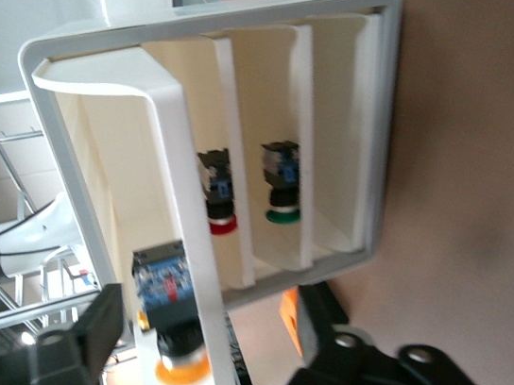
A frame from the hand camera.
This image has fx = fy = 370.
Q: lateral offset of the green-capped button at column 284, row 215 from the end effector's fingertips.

right: 6.3 cm

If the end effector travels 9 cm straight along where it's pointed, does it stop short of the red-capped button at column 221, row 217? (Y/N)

Y

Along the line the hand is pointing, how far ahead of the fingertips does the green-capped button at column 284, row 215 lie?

around 20.0 cm

